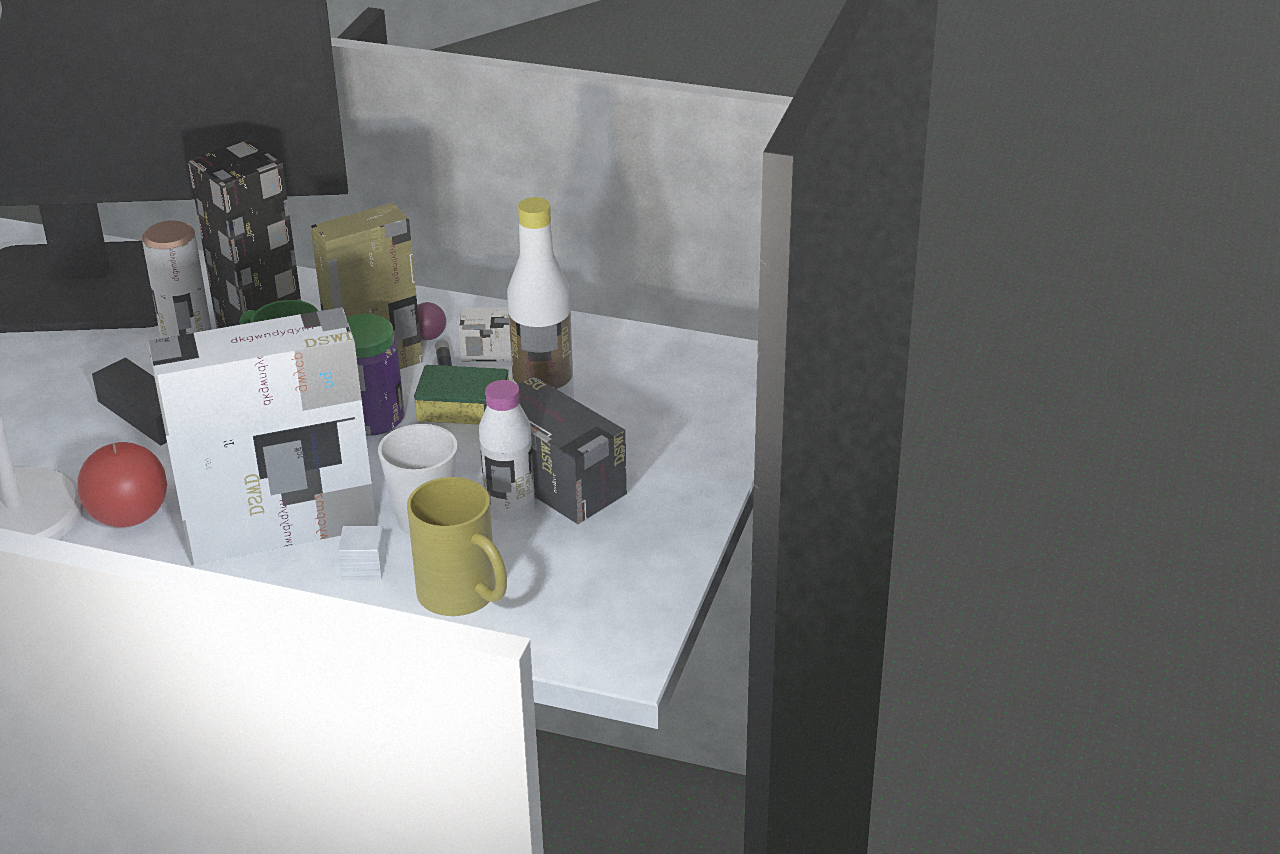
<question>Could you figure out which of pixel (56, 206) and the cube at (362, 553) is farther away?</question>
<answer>Pixel (56, 206)</answer>
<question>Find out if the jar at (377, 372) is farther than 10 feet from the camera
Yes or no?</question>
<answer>No</answer>
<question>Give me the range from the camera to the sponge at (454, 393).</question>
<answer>6.3 feet</answer>
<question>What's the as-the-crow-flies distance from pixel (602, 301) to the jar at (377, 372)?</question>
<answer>1.6 feet</answer>
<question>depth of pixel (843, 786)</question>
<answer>6.9 feet</answer>
